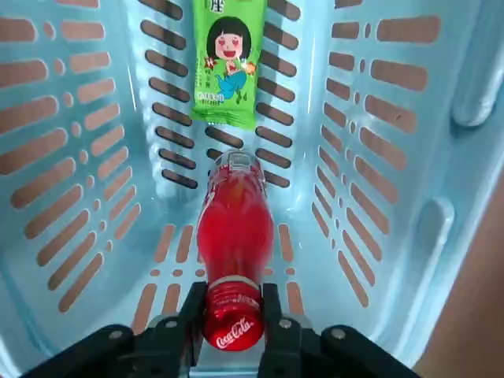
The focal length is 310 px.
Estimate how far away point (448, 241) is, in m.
0.131
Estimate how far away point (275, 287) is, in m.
0.139
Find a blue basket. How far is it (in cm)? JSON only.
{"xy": [376, 141], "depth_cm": 17.3}
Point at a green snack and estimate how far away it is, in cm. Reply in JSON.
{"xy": [228, 25], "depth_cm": 21.7}
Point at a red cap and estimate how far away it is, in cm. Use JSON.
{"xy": [233, 328], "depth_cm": 13.0}
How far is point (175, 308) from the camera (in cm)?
23.0
